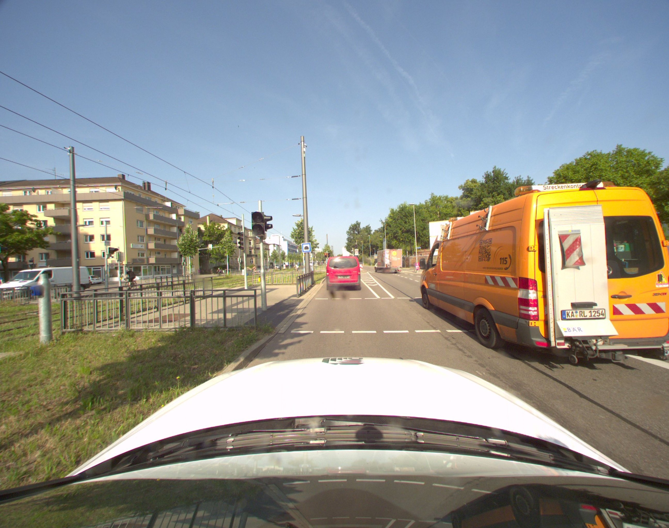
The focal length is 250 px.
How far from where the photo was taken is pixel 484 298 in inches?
177

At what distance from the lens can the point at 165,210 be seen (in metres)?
52.6

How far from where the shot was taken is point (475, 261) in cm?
482

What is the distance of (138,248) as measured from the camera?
150ft

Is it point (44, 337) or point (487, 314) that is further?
point (44, 337)

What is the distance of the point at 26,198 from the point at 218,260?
3319cm

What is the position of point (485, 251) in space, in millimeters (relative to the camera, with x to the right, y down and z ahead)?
(2611, -200, 4476)

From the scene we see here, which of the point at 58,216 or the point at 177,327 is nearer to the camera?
the point at 177,327

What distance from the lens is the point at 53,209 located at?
141 ft

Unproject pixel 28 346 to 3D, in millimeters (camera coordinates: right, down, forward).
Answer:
(-5895, 1578, 4751)

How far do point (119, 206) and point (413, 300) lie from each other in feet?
175

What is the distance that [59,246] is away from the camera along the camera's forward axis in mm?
41647

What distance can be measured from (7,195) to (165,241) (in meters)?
24.6

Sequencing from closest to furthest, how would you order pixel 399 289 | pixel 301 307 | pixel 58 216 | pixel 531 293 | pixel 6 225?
pixel 531 293
pixel 301 307
pixel 399 289
pixel 6 225
pixel 58 216

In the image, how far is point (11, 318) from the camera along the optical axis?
869 centimetres

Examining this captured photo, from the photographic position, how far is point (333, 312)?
306 inches

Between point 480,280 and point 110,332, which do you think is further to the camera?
point 110,332

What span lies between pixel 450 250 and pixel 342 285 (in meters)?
7.23

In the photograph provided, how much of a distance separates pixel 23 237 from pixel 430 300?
4133 cm

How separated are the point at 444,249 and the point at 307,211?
37.7 feet

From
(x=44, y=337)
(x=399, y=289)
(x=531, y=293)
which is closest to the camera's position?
(x=531, y=293)

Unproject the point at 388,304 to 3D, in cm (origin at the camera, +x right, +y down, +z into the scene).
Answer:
(176, 148, 888)

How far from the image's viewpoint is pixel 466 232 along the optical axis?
5299mm
